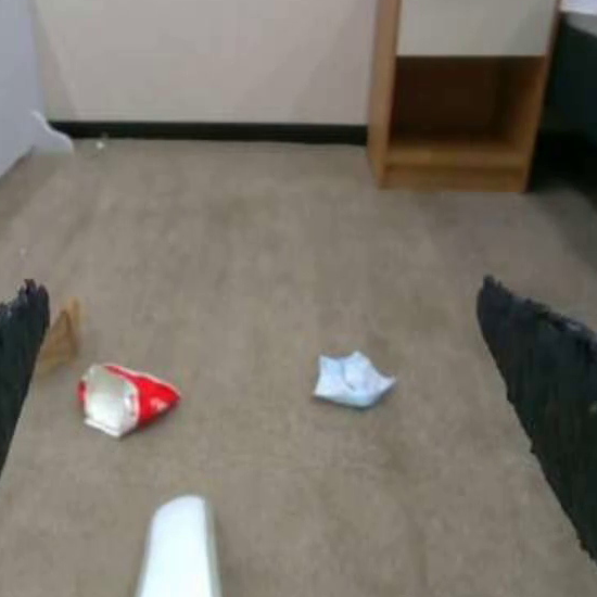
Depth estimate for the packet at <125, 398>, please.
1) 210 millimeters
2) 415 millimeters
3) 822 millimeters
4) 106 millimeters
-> 3) 822 millimeters
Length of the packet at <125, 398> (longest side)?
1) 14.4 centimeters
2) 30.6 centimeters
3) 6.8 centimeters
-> 1) 14.4 centimeters
